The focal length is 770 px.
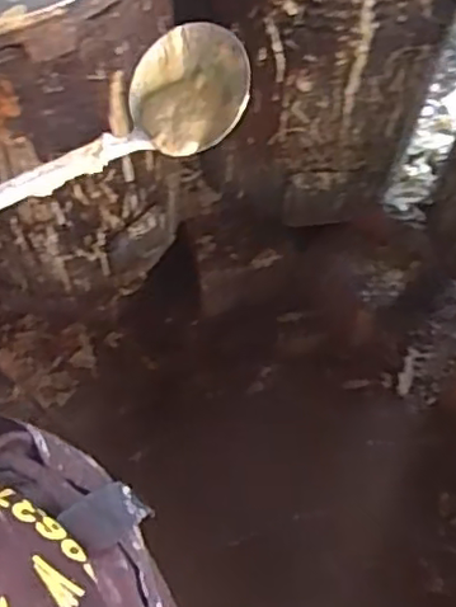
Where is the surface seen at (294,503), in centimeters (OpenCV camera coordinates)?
(11.4, 35.0, 139.4)

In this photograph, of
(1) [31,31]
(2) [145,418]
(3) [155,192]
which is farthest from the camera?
(2) [145,418]

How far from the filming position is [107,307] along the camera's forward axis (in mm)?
1270

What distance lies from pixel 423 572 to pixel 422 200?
24.67 inches

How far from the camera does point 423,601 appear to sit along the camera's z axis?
1.328 metres

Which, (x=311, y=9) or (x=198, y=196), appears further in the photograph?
(x=198, y=196)

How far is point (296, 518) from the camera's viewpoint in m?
1.383

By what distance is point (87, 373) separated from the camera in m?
1.325

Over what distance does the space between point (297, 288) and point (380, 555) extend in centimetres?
50.4

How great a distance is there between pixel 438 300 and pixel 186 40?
3.545 feet

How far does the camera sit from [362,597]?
1330 mm

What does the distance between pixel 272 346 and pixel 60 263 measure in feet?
1.671

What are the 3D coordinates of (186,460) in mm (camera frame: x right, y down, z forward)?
(-78, 283, 1414)

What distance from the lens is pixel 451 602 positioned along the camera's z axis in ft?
4.355

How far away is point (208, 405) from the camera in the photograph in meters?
1.458

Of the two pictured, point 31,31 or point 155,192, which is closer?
point 31,31

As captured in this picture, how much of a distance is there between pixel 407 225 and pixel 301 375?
0.346 m

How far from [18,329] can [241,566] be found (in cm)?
55.9

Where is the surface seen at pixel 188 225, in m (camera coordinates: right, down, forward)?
(-0.074, -0.147, 1.429)

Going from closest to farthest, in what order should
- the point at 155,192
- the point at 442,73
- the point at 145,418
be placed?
the point at 155,192 < the point at 145,418 < the point at 442,73

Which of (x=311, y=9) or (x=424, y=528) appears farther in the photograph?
(x=424, y=528)

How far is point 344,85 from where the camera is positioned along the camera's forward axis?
1035 mm

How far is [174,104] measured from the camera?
538 mm
